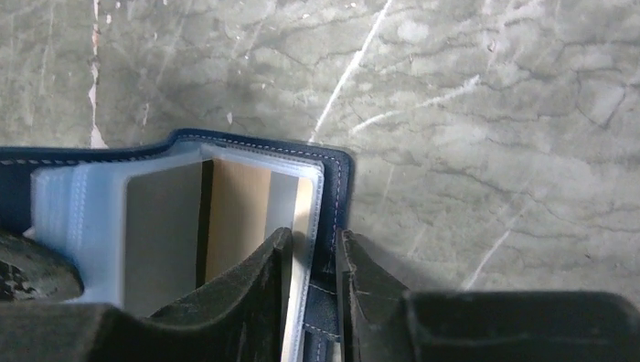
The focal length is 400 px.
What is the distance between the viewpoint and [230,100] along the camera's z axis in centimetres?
16.6

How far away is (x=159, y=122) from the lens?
0.18m

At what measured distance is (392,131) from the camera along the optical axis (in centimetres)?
13.9

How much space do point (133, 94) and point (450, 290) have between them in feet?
0.54

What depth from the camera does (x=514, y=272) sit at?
128mm

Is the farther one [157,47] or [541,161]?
[157,47]

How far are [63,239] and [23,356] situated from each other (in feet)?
0.35

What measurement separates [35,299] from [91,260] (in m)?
0.02

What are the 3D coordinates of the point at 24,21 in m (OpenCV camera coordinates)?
(-0.158, -0.085, 0.216)

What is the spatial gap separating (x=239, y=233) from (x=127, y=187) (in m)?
0.06

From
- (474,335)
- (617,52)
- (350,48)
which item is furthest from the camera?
(350,48)

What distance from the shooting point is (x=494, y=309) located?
3.2 centimetres

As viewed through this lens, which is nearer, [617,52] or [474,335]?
[474,335]

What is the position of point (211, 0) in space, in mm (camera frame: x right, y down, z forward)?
(-44, -73, 163)

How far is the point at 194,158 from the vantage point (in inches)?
6.40

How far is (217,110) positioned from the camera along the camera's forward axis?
6.69 inches

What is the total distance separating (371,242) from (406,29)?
0.08m

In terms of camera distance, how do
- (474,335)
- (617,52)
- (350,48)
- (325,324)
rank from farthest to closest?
(325,324) > (350,48) > (617,52) > (474,335)

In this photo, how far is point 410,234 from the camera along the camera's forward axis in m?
0.14

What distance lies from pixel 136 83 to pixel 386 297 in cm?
16.1

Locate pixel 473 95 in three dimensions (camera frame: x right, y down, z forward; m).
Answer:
(0.049, -0.027, 0.126)

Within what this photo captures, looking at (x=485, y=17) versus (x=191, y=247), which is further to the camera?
(x=191, y=247)

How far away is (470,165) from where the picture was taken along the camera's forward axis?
0.425 feet
